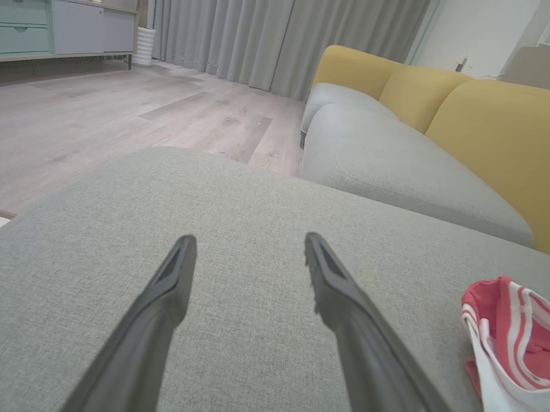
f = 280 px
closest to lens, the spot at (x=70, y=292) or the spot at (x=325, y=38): the spot at (x=70, y=292)
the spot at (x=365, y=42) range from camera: 345.8 centimeters
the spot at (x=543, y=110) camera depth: 93.7 centimeters
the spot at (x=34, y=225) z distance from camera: 25.2 centimeters
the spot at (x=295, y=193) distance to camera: 43.4 centimeters
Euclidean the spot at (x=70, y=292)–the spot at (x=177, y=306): 18.0 centimeters
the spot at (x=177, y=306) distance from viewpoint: 7.7 centimeters
